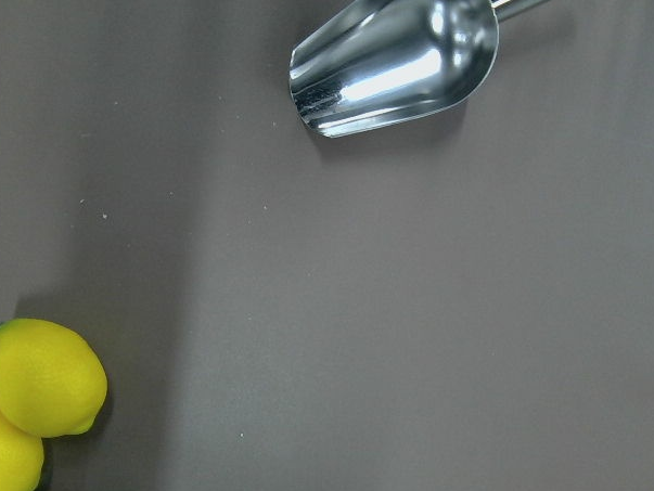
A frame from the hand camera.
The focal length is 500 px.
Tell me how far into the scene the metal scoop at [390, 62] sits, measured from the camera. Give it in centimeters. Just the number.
34.9
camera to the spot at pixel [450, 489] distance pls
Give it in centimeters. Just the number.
41.4
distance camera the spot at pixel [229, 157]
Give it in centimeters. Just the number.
37.7
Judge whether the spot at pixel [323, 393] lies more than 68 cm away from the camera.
No.
